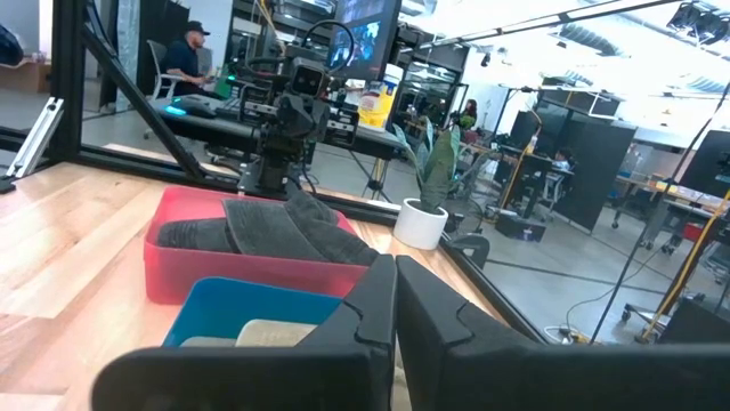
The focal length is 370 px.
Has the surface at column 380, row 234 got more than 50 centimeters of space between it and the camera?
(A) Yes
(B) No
A
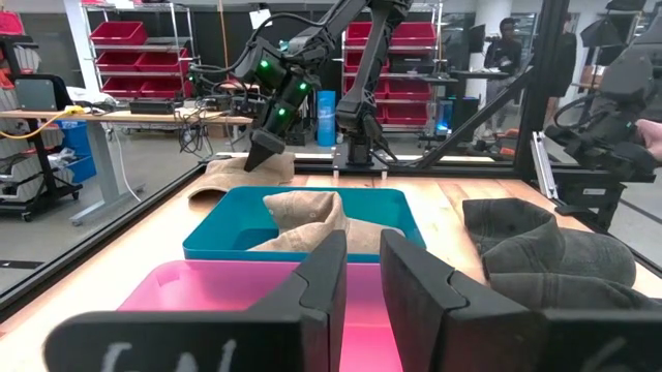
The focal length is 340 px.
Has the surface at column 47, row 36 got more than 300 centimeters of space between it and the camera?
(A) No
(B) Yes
B
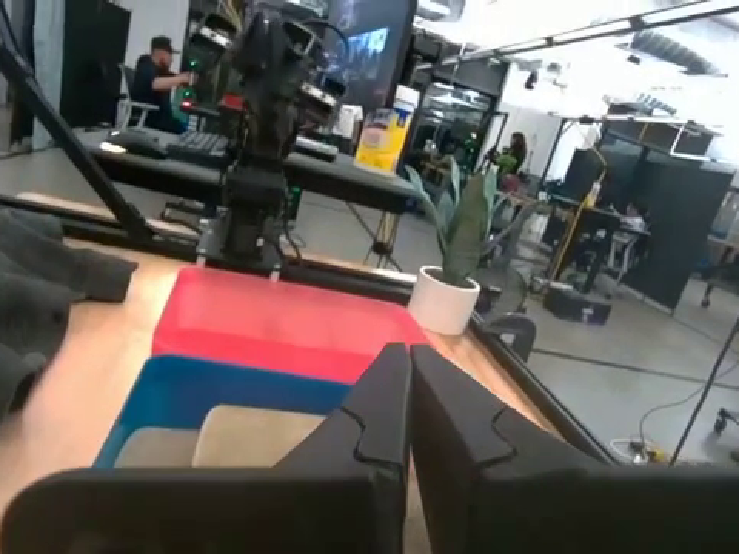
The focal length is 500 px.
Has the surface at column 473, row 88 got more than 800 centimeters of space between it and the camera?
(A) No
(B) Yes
A
